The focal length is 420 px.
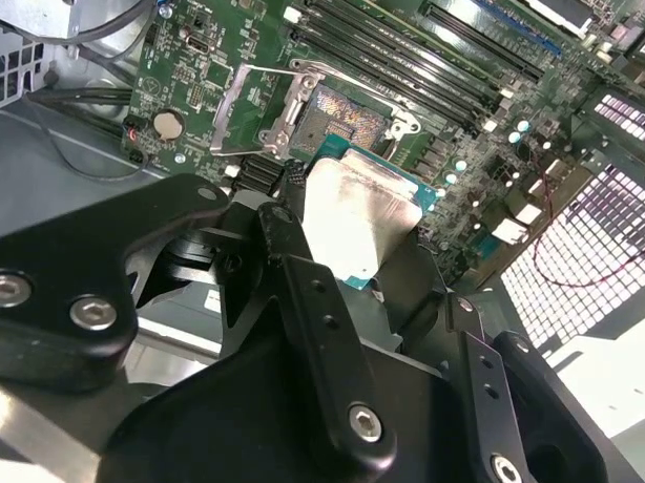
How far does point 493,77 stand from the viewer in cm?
25.1

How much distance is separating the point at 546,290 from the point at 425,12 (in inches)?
7.82

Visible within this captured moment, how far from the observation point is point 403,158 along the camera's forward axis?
315 mm

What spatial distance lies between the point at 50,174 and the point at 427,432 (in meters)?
0.290

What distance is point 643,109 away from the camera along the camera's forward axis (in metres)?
0.242

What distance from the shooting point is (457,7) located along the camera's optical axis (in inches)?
10.07

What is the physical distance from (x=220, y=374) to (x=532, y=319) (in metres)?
0.273

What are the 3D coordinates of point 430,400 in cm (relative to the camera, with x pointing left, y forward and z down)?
(-2.1, 8.1, 3.1)

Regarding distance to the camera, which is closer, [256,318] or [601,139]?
[256,318]

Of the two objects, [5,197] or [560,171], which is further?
[560,171]

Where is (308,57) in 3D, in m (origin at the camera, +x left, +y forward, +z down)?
(0.009, 0.276, -0.122)

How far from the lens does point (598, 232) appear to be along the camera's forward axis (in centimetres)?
26.2

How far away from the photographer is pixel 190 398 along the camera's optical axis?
0.062 m

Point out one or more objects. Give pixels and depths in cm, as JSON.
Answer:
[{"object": "cpu cover", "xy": [289, 113], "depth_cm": 29.2}]

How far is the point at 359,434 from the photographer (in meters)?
0.061

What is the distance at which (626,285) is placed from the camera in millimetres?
231

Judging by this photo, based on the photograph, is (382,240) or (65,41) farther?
(65,41)

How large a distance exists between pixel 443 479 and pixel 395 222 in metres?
0.093
